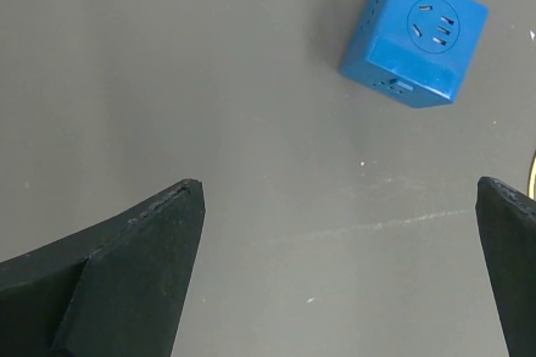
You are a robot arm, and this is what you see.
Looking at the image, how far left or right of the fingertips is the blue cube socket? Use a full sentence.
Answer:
Measured left/right from the fingertips, the blue cube socket sits 4 centimeters to the right.
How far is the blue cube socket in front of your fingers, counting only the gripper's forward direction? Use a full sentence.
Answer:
The forward offset of the blue cube socket from the gripper's fingertips along the gripper's pointing direction is 12 centimeters.
